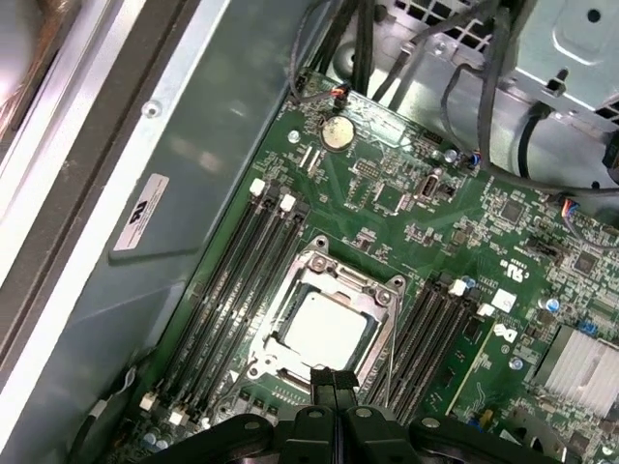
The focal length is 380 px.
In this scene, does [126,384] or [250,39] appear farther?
[126,384]

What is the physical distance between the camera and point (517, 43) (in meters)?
0.163

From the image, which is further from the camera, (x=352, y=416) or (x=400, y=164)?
(x=400, y=164)

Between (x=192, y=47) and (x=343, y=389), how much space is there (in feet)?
0.369

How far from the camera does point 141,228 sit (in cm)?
14.3

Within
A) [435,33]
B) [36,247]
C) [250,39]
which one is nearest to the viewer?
[36,247]

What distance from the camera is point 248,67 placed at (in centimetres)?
16.5

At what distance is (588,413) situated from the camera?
247 millimetres

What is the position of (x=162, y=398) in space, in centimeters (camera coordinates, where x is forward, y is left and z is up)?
(23.6, 9.2, -10.0)

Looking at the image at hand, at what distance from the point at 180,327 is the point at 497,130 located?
0.816ft

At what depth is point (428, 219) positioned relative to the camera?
246 mm

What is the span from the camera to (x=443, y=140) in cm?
24.4

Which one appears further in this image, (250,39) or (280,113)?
(280,113)

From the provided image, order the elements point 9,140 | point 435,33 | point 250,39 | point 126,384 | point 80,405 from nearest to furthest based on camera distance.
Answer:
point 250,39
point 80,405
point 126,384
point 435,33
point 9,140

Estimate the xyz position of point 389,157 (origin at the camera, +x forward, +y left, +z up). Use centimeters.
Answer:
(24.5, -5.1, 5.1)

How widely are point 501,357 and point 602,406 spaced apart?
0.067 metres

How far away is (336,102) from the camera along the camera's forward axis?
0.786ft

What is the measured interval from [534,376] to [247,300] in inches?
7.61

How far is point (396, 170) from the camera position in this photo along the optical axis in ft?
0.805

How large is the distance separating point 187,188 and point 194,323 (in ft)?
0.363

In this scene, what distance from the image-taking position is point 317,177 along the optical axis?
0.245 m

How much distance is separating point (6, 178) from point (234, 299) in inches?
7.48

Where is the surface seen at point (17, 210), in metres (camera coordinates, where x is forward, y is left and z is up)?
(0.270, 0.208, 0.019)
